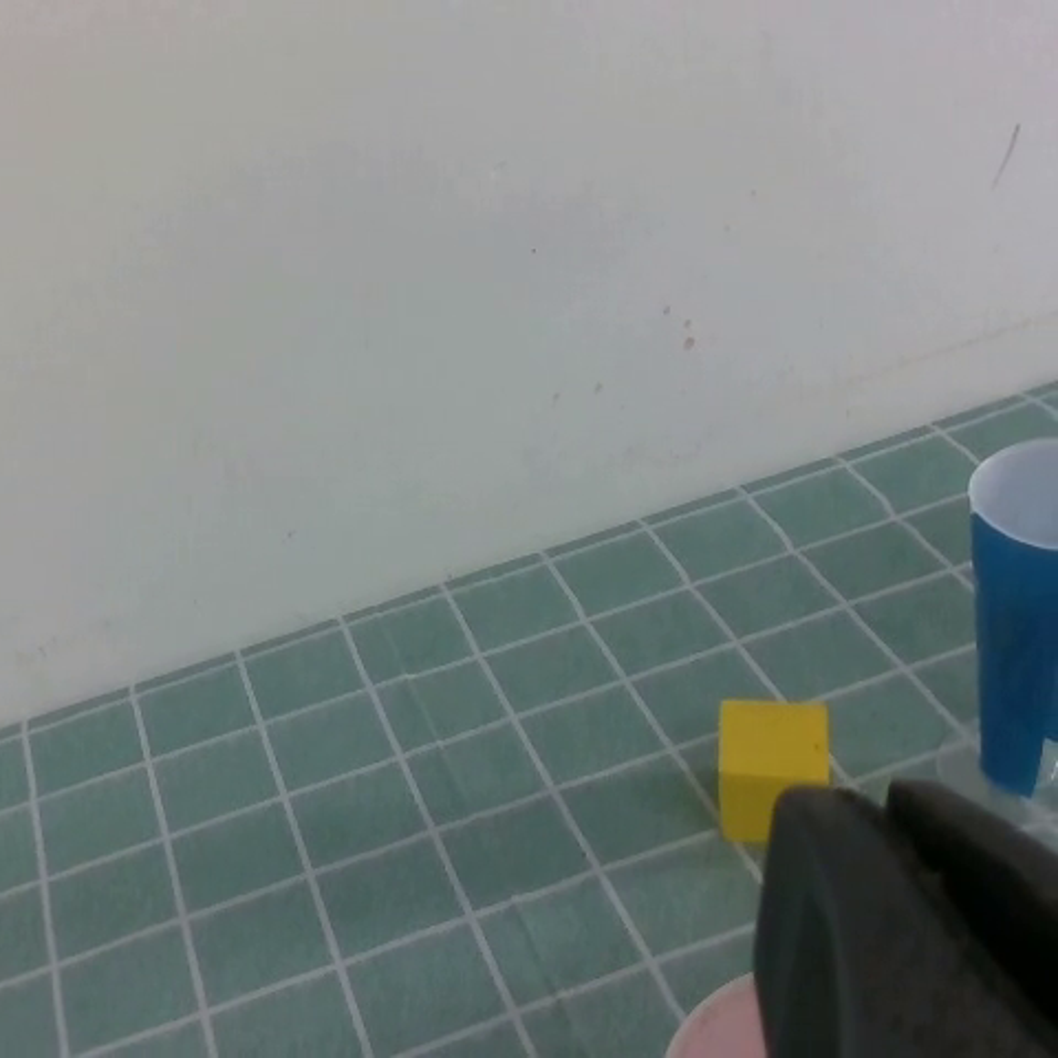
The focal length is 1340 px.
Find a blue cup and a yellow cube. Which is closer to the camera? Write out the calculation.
Blue cup: at (1017, 483), depth ~ 42.2 cm
Yellow cube: at (772, 739), depth ~ 47.8 cm
Compare the depths: 42.2 < 47.8
Answer: blue cup
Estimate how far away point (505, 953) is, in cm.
47.2
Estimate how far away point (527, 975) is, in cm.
46.3
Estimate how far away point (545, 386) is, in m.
0.601
